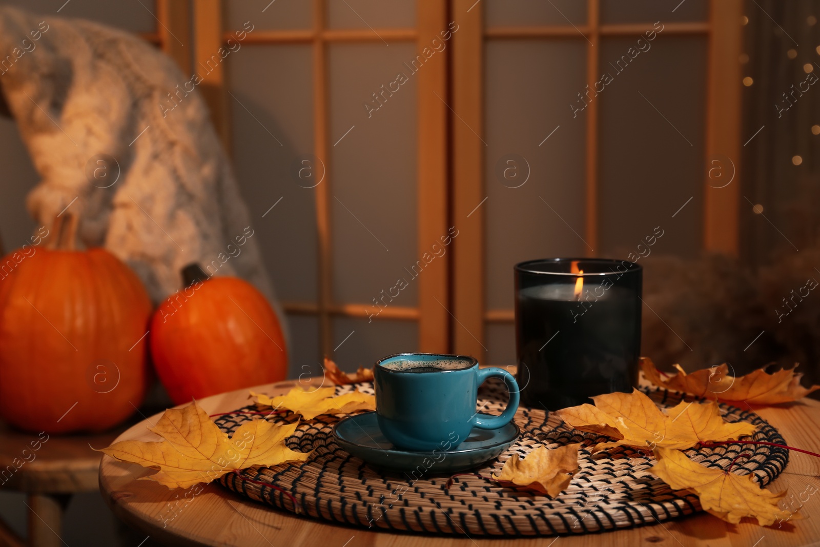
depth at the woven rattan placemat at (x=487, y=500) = 27 in
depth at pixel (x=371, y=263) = 69 in
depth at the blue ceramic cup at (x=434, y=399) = 29 in
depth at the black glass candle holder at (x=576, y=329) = 33 in
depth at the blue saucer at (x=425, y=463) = 28 in
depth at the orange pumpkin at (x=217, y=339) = 48 in
